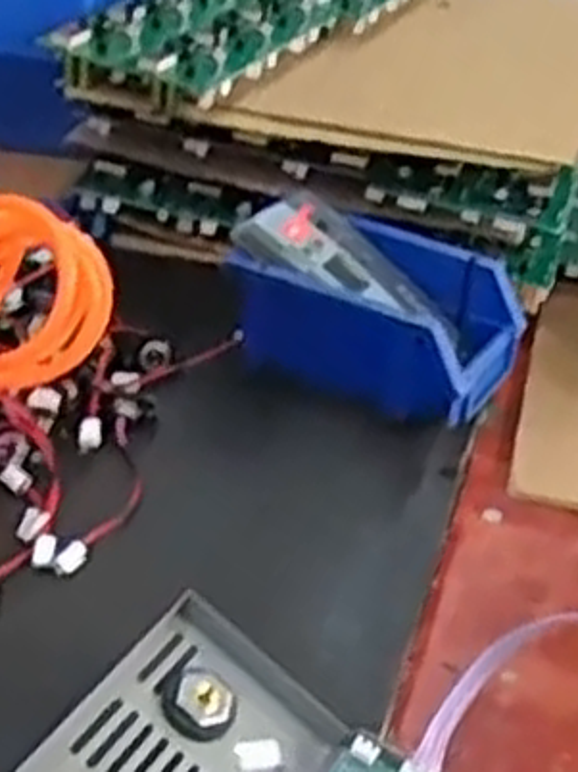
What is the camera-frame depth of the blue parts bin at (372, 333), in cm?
79.6
